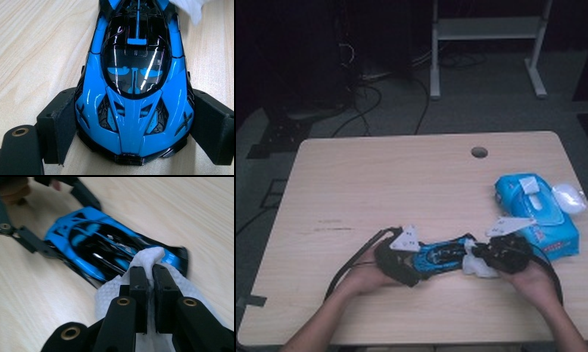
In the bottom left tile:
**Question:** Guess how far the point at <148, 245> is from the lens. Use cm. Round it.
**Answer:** It's about 14 cm away.

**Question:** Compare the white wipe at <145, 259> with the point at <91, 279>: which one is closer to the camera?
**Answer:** That's the white wipe at <145, 259>.

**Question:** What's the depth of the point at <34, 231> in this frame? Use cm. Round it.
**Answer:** Depth: 20 cm.

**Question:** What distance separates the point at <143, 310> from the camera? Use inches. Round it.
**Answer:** Roughly 3 in.

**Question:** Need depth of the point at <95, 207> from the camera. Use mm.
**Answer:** I'd say 178 mm.

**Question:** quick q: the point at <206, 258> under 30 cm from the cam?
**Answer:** Yes.

